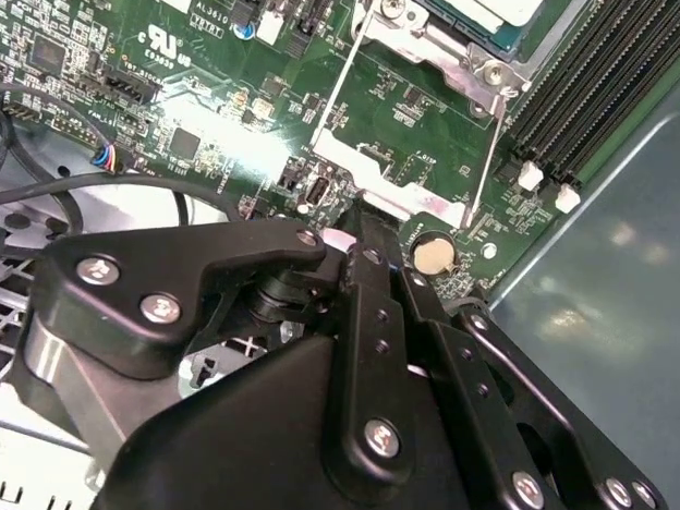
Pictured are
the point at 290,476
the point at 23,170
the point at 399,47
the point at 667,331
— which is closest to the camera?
the point at 290,476

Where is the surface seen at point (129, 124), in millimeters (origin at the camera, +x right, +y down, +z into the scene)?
(-88, -54, 179)

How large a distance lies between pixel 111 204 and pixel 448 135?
0.163m

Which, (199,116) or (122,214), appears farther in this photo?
(122,214)

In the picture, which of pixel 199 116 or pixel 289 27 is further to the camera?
pixel 199 116

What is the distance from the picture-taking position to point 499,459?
0.226ft

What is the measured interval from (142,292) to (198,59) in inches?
5.08

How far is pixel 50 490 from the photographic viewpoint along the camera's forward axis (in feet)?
0.563

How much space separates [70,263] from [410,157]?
5.76 inches

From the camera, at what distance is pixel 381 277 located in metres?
0.118

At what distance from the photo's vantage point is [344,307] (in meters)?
0.096

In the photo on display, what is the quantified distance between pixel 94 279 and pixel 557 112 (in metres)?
0.176

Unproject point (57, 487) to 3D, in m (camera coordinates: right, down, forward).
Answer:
(-0.113, 0.093, 0.170)

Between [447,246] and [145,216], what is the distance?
0.487 ft

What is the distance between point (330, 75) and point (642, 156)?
13.0cm

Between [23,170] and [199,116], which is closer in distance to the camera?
[199,116]

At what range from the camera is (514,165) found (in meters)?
0.168

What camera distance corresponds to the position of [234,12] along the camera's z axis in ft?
0.467

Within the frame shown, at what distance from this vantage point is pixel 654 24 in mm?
158

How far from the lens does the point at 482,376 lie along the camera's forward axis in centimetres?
9.0

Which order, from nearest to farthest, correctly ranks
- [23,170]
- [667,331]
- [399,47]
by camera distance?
1. [667,331]
2. [399,47]
3. [23,170]

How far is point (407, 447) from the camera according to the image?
0.209ft

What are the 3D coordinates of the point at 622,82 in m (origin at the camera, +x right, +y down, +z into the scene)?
(0.111, -0.068, 0.168)
